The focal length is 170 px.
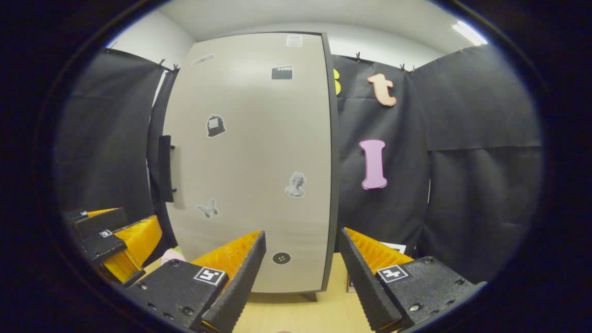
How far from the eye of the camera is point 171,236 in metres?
0.862

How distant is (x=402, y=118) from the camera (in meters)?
0.864

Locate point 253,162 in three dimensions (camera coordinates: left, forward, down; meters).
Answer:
(0.081, 0.302, -0.009)

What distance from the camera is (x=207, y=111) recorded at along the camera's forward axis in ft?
0.946

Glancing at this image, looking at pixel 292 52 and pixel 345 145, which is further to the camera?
pixel 345 145

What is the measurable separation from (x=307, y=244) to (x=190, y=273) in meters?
0.299

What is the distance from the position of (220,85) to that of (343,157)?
729 millimetres

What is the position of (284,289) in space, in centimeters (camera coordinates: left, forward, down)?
(3.1, 32.1, 36.8)

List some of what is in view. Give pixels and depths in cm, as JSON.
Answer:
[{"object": "handle", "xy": [165, 168], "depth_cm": 26.3}]

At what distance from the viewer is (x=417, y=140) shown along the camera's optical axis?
0.842 metres

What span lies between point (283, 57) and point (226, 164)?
29.7cm

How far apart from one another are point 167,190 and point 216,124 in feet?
0.626

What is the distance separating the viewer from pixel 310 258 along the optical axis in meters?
0.321

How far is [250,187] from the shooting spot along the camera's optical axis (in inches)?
11.97

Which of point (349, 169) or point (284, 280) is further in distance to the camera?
point (349, 169)

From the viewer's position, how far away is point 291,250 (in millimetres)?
317

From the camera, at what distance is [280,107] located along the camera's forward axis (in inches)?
11.90
